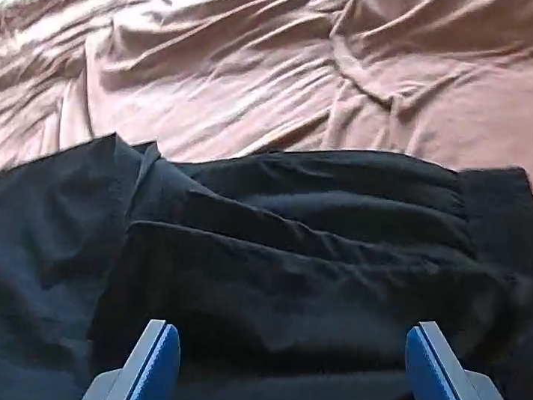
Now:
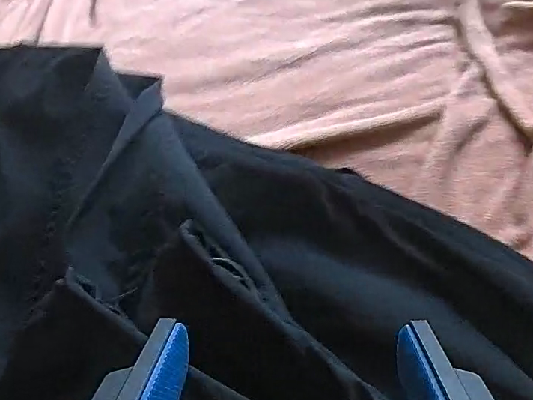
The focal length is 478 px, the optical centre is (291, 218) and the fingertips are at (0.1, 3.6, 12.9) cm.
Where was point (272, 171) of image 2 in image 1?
[234, 165]
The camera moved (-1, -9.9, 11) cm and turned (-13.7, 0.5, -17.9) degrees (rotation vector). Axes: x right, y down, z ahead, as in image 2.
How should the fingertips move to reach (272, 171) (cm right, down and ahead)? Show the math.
Same point in image 1: (234, 165)
Lens distortion: small
With the camera's turn undone = (234, 165) rotated by (13.7, -0.5, 17.9) degrees = (265, 28)
Parallax in y = 28 - 171 = -143 px
Pixels from centre = 28 - 218 = -190 px
Depth = (focal length * move down - pixels from centre * move ahead) / parallax = (478 * (-9.9) - (-190) * 11) / (-143) = (-4732.2 - (-2090)) / (-143) = -2642.2 / (-143) = 18.5 cm
Right of the camera = (x - centre x) * depth / focal length = (272 - 291) * 18.5 / 478 = -0.7 cm
Down from the camera = (y - centre y) * depth / focal length = (171 - 218) * 18.5 / 478 = -1.8 cm
Offset = (right, down, depth) - fingertips = (-0.7, -1.8, 18.5) - (0.1, 3.6, 12.9) = (-0.8, -5.4, 5.6) cm
Between the fingers? no
